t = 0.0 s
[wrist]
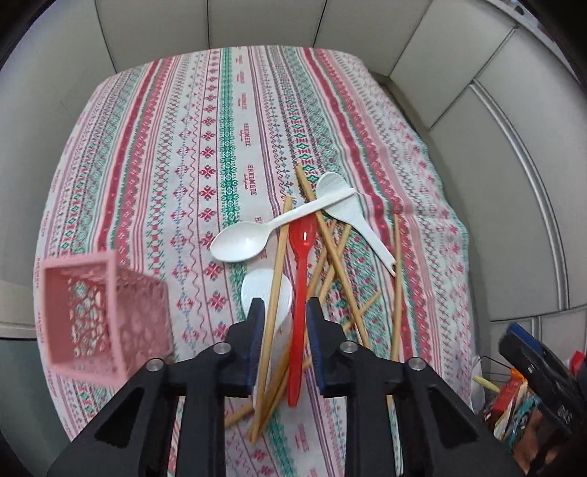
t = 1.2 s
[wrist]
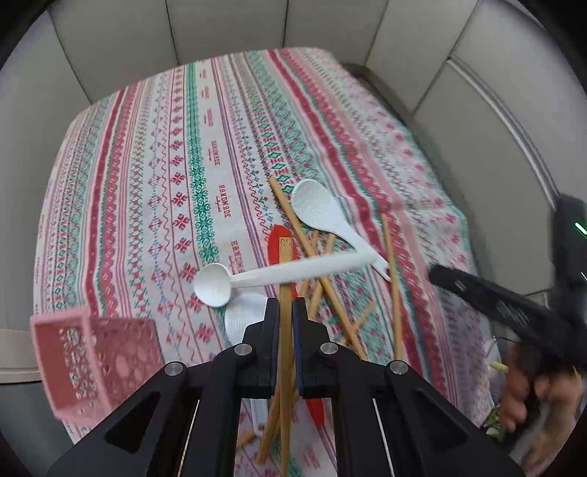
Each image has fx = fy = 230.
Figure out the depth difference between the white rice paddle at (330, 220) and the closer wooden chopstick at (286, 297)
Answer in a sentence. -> The white rice paddle at (330, 220) is farther from the camera than the wooden chopstick at (286, 297) by 9.5 centimeters.
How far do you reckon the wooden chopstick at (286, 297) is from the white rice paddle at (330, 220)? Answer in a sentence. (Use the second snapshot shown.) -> The segment joining the wooden chopstick at (286, 297) and the white rice paddle at (330, 220) has a length of 11.8 centimeters.
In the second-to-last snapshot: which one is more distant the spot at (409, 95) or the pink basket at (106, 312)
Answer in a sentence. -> Comparing the spot at (409, 95) with the pink basket at (106, 312), the object at greater depth is the spot at (409, 95).
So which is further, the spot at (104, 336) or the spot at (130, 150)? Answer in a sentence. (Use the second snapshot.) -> Of the pair the spot at (104, 336) and the spot at (130, 150), the one farther out is the spot at (130, 150).
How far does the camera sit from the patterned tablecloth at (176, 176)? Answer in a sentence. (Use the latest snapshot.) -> Relative to the camera, the patterned tablecloth at (176, 176) sits at a depth of 23.3 centimeters.
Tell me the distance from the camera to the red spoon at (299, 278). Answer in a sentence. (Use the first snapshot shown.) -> The estimated depth of the red spoon at (299, 278) from the camera is 20.9 centimeters.
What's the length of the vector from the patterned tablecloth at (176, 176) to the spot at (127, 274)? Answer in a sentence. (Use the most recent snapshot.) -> The actual distance between the patterned tablecloth at (176, 176) and the spot at (127, 274) is close to 12.5 centimeters.
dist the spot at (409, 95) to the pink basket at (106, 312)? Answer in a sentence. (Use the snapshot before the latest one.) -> The pink basket at (106, 312) lies at a distance from the spot at (409, 95) of about 113.9 centimeters.
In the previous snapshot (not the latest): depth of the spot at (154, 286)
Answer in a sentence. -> From the lens, the spot at (154, 286) is about 16.4 centimeters away.
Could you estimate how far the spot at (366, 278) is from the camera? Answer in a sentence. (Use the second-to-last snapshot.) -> From the lens, the spot at (366, 278) is about 22.6 centimeters away.
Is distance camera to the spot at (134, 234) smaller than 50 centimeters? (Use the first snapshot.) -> Yes
